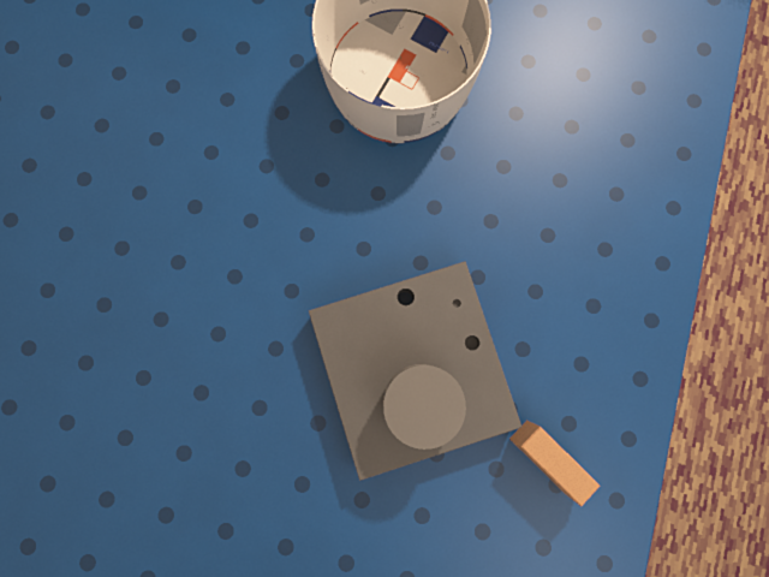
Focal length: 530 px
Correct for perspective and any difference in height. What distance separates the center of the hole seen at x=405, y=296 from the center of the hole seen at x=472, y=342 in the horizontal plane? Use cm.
5 centimeters.
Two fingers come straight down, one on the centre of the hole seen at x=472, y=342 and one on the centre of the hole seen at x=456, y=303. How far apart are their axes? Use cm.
3 centimeters.
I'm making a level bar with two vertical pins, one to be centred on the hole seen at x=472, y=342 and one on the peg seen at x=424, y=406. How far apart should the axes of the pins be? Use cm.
5 centimeters.
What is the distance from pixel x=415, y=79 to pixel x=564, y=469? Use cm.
28 centimeters.
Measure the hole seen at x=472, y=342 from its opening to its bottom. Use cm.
1 centimeter.
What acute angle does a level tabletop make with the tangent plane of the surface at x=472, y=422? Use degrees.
0°.
